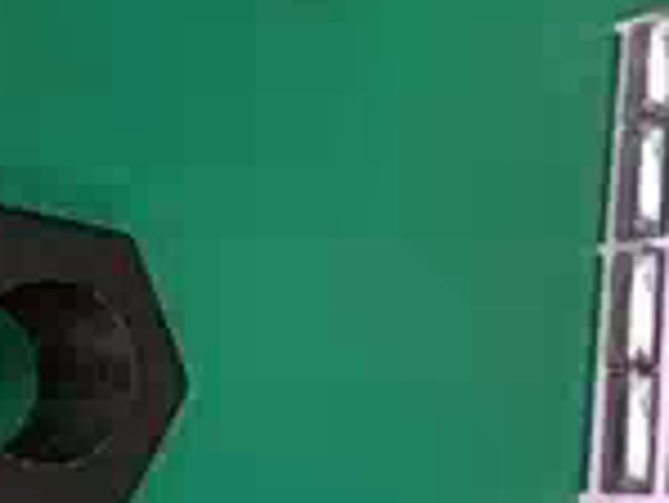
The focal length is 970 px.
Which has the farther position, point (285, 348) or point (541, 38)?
point (541, 38)

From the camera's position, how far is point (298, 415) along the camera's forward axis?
0.403m

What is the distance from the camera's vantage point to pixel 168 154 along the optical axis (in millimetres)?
368

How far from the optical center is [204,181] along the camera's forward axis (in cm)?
37.9

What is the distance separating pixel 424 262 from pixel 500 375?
8.6cm

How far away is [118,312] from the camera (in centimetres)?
28.5

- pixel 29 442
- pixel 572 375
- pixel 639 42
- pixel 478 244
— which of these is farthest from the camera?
pixel 639 42

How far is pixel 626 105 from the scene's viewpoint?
0.632 metres

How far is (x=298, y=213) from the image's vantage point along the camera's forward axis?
416mm

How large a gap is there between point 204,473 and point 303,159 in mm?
140

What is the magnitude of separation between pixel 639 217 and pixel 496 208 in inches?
4.66

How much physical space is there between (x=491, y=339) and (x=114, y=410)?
27.4 cm

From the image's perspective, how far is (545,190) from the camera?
1.874ft

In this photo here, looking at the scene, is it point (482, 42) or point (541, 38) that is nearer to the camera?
point (482, 42)

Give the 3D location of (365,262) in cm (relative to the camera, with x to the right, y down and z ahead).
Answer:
(1.5, 0.6, 44.5)

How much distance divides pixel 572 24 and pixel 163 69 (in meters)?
0.332

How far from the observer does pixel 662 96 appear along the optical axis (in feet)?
2.012

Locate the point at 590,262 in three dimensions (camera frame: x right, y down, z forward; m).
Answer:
(0.162, 0.007, 0.604)

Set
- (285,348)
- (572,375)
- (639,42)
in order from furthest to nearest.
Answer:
(639,42) > (572,375) > (285,348)

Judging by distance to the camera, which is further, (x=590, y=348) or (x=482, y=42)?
(x=590, y=348)

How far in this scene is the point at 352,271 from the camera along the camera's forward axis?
0.437m

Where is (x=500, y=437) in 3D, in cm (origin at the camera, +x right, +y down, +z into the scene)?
(9.0, 10.1, 51.1)

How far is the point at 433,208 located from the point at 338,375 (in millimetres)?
110
